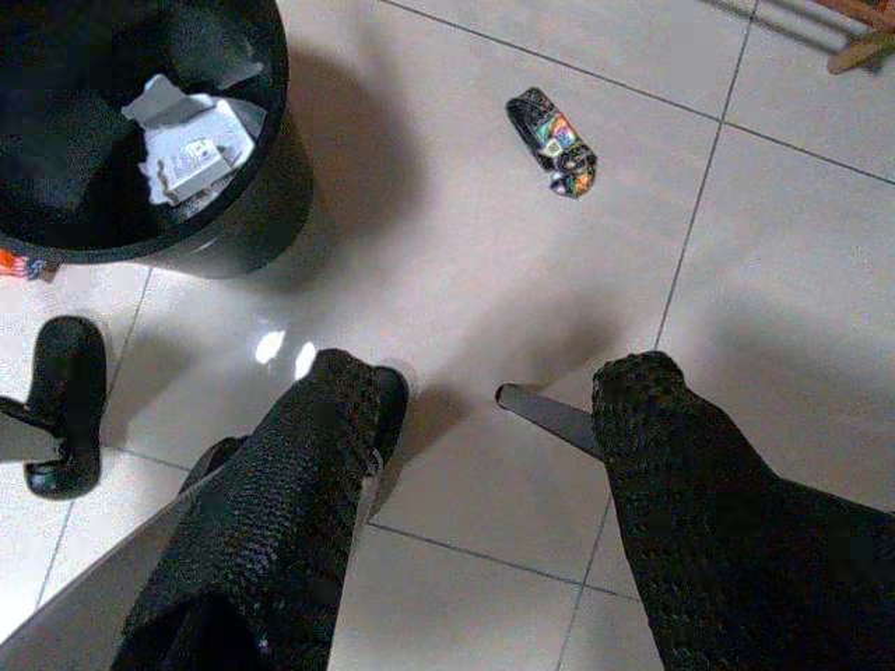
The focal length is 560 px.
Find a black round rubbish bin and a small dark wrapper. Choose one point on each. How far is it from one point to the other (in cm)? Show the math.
Black round rubbish bin: at (79, 59), depth ≈ 46.8 cm
Small dark wrapper: at (554, 143), depth ≈ 60.7 cm
Gap in the image plane ≈ 42.5 cm
Depth gap = 60.7 - 46.8 = 13.9 cm
Distance = sqrt(gap in the image plane^2 + depth gap^2) = sqrt(42.5^2 + 13.9^2) = 44.7 cm
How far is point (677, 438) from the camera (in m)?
0.076
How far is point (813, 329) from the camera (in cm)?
62.5
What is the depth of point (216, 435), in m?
0.593
